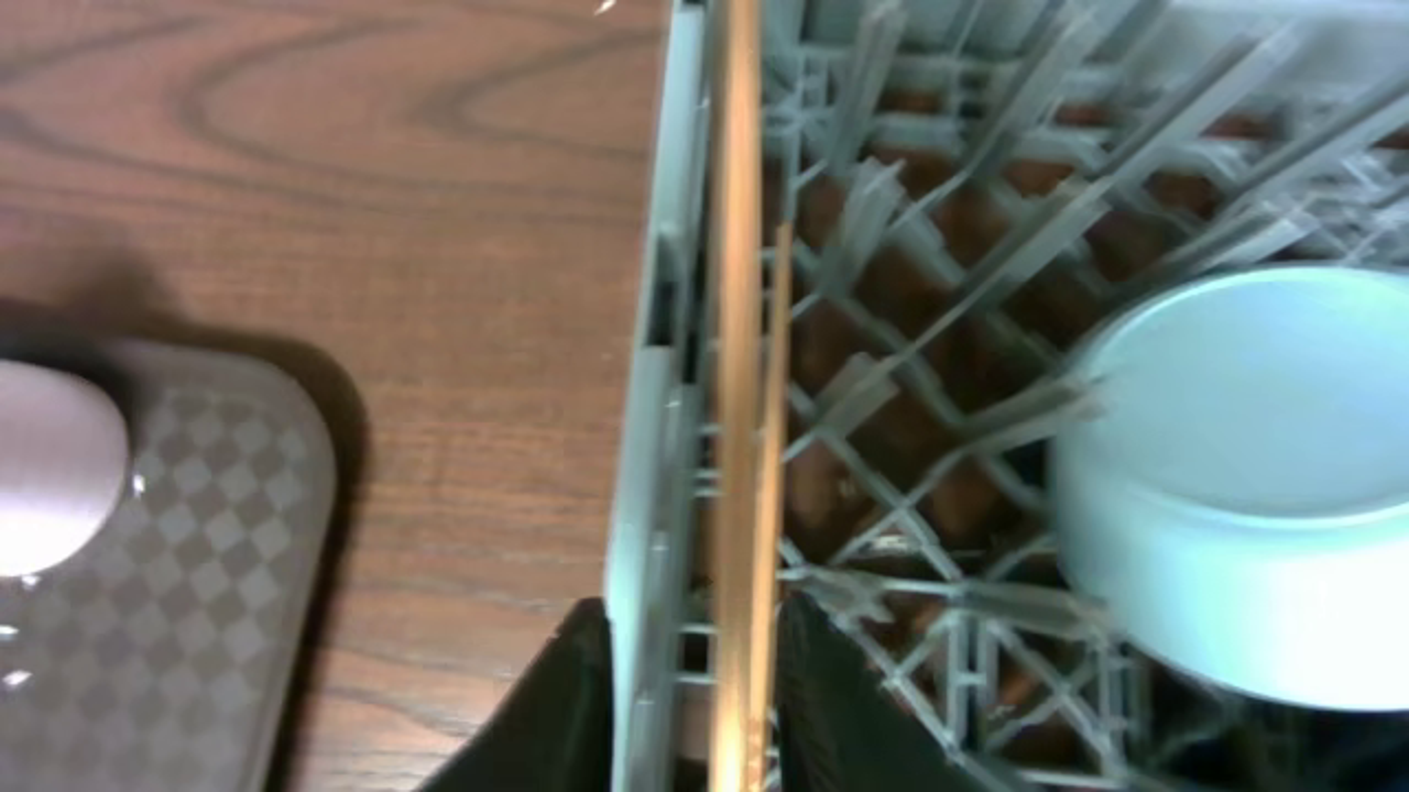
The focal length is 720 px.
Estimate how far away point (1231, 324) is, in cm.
19.2
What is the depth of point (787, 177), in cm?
27.4
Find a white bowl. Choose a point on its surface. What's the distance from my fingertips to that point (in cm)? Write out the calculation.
Where the fingertips would meet: pixel (696, 655), depth: about 9.5 cm
White bowl: pixel (1255, 507), depth: about 15.8 cm
Ahead = object depth - fingertip depth = 15.8 - 9.5 = 6.3 cm
Right of the fingertips: about 12.5 cm
Down from the fingertips: about -0.9 cm
Total distance = sqrt(ahead^2 + right^2 + down^2) = sqrt(6.3^2 + 12.5^2 + (-0.9)^2) = 14.0 cm
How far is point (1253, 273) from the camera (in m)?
0.20
